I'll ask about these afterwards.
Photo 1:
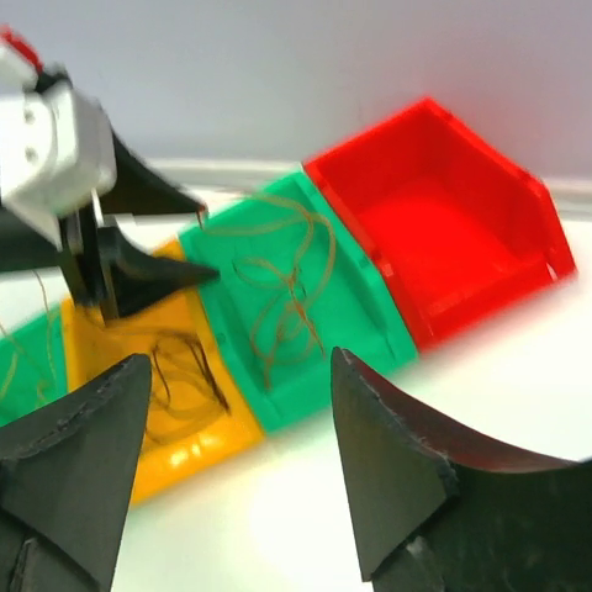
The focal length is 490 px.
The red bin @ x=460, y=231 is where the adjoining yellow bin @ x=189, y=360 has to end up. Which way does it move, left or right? right
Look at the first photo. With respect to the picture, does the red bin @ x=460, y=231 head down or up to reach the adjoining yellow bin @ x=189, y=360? down
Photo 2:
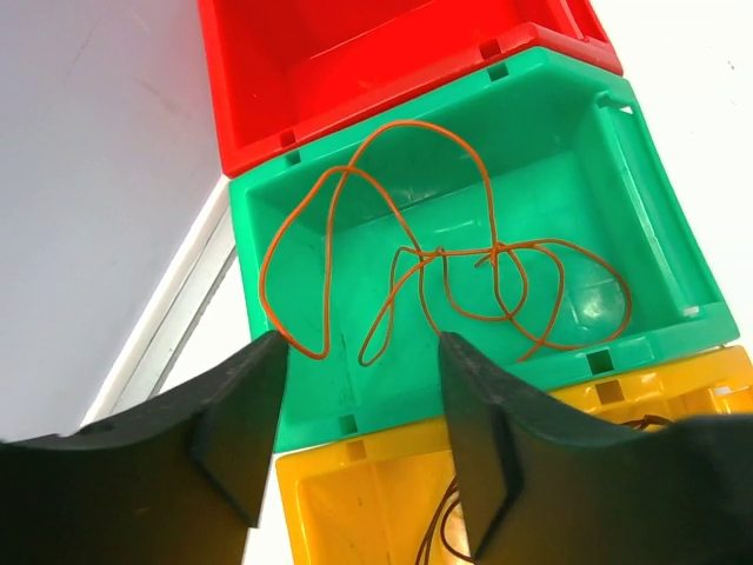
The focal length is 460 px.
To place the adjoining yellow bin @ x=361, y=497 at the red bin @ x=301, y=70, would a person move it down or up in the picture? up
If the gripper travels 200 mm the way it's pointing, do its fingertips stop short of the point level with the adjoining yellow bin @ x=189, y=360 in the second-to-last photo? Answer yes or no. no
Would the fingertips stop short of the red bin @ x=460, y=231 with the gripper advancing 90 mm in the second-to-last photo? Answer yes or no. yes
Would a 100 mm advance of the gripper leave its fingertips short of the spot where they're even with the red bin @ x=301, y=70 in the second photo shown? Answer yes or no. yes
